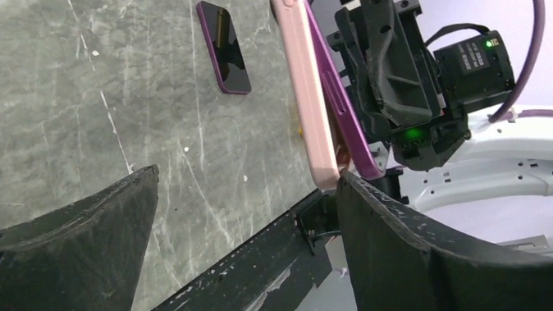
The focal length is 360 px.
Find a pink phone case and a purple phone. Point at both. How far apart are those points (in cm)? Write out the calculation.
Pink phone case: pixel (319, 145), depth ~ 14.0 cm
Purple phone: pixel (215, 16), depth ~ 54.8 cm
Offset across the image ~ 20.8 cm
Depth offset = 54.8 - 14.0 = 40.8 cm
Total distance = sqrt(offset across the image**2 + depth offset**2) = sqrt(20.8**2 + 40.8**2) = 45.8 cm
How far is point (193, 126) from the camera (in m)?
0.441
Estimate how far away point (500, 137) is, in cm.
37.2
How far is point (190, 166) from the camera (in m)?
0.415
